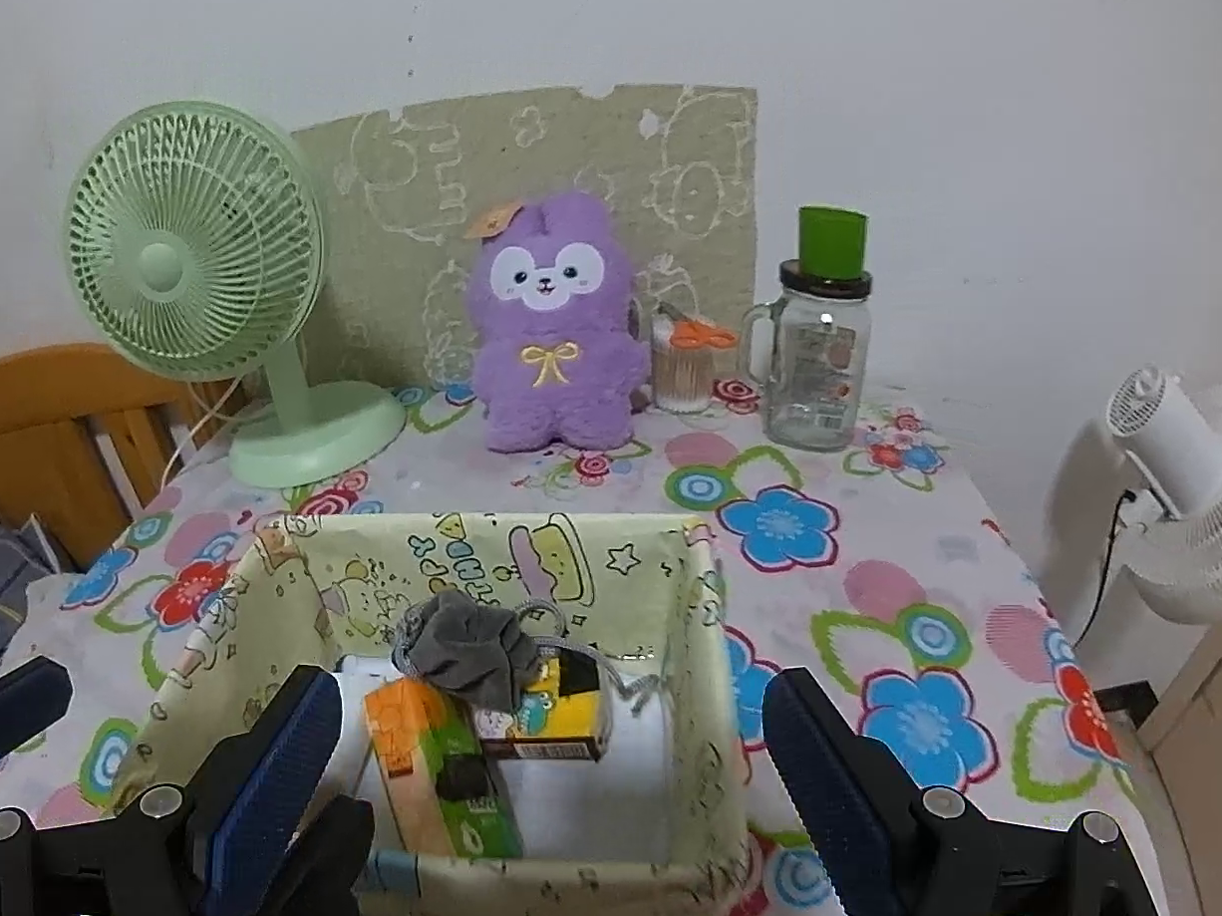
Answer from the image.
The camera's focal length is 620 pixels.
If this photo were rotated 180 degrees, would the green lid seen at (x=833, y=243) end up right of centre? no
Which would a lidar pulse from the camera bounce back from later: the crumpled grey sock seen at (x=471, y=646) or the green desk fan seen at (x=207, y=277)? the green desk fan
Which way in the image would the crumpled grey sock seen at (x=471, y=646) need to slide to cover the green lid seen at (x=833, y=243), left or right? right
